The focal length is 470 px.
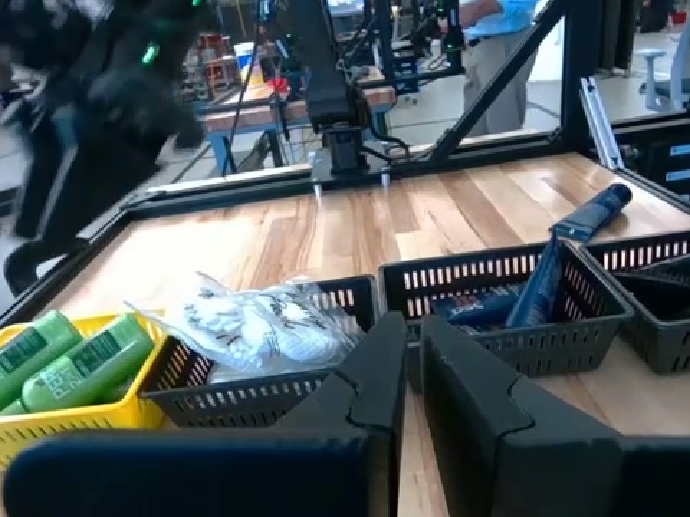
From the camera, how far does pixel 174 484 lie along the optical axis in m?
0.035

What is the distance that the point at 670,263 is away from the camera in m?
0.308

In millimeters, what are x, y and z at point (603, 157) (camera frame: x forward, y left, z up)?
(622, -356, 140)

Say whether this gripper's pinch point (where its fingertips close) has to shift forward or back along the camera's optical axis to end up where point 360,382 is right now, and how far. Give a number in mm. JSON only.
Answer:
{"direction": "back", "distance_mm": 38}

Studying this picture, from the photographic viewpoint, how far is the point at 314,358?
11.75 inches

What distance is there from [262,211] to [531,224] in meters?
0.397

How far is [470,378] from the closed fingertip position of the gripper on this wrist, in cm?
3.7

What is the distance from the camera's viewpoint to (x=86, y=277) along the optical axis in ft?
1.998

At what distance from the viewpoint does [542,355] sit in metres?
0.291

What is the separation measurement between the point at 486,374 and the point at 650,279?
0.284 meters

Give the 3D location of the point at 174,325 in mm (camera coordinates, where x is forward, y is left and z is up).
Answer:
(308, 110, -44)

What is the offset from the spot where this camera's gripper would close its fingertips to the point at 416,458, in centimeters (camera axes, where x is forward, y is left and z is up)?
(16.5, -2.7, -9.9)

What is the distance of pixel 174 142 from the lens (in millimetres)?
278

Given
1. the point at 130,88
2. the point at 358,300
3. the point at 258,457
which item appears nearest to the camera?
the point at 258,457

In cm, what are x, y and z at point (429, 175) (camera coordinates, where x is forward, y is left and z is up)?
(74.0, -13.5, 13.2)

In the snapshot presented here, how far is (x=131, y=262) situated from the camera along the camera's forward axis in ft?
2.079

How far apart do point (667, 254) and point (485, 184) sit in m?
0.335

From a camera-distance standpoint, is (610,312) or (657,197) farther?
(657,197)

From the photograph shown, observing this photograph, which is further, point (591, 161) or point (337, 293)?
point (591, 161)

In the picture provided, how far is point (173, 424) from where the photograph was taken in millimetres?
313

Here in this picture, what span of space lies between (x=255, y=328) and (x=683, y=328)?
0.259 m

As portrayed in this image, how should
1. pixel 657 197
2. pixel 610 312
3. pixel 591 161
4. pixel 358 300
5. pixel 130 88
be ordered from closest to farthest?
pixel 130 88 → pixel 610 312 → pixel 358 300 → pixel 657 197 → pixel 591 161

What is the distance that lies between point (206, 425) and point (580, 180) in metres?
0.558

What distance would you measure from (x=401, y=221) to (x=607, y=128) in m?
0.315

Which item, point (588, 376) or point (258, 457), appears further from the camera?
point (588, 376)

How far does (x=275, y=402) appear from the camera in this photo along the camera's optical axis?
297 millimetres

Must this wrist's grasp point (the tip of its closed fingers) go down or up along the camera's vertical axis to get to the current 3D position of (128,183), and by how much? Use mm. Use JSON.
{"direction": "up", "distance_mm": 66}
